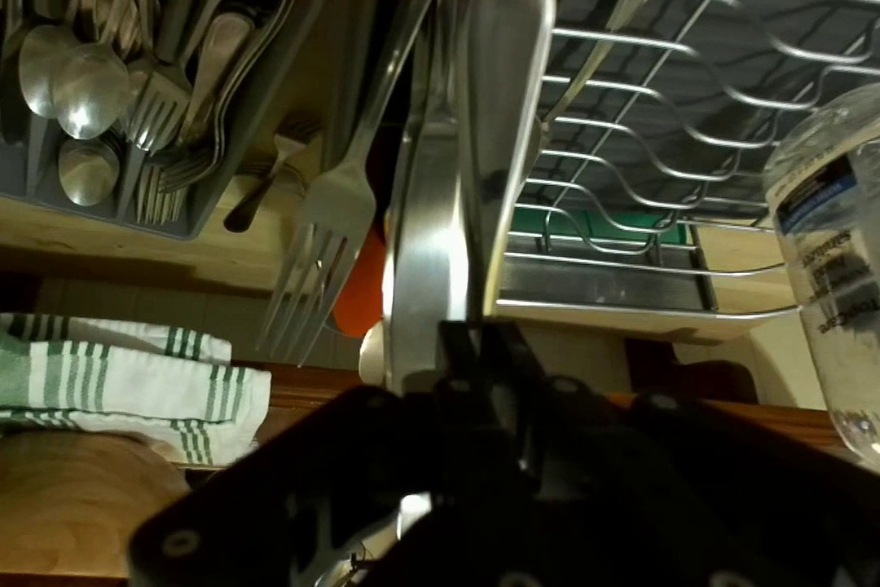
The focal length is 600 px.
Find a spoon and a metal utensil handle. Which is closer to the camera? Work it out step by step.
Spoon: pixel (89, 76), depth ≈ 33.2 cm
Metal utensil handle: pixel (400, 37), depth ≈ 18.2 cm
Comparison: 18.2 < 33.2
Closer: metal utensil handle
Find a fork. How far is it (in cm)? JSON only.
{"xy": [339, 209], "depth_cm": 20.7}
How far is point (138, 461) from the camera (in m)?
0.531
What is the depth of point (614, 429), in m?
0.104
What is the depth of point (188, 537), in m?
0.084
